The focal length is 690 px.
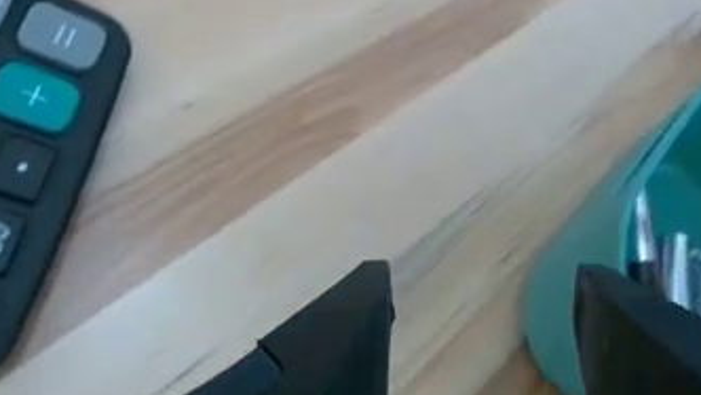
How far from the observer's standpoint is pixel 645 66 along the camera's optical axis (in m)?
0.308

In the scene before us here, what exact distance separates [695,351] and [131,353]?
0.572ft

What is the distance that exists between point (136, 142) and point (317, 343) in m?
0.170

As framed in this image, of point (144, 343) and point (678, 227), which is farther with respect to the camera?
point (678, 227)

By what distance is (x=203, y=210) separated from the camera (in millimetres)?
229

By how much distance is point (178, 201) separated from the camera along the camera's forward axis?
22.8cm

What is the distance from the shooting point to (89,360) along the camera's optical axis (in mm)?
206

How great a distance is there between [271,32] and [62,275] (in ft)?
0.363

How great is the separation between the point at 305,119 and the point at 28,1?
0.093 m

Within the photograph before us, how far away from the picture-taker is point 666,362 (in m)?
0.070

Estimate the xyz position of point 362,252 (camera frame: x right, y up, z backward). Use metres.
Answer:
(0.005, -0.019, -0.240)

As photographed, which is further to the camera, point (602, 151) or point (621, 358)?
point (602, 151)

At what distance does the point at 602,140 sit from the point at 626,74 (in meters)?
0.040

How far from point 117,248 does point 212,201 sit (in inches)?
1.27

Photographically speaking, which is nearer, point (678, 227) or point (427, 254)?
point (427, 254)

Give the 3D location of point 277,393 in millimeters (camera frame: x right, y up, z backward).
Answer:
(-7, -19, -66)

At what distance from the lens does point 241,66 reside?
0.818ft

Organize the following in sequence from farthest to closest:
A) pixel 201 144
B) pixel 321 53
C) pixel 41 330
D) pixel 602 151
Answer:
pixel 602 151
pixel 321 53
pixel 201 144
pixel 41 330

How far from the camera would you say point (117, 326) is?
21.1 centimetres

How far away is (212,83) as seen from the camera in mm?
244

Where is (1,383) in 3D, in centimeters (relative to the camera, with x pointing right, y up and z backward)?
(-9.5, -5.1, -19.8)

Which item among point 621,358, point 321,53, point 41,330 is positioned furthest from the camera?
point 321,53

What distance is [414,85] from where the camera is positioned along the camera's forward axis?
0.880 feet
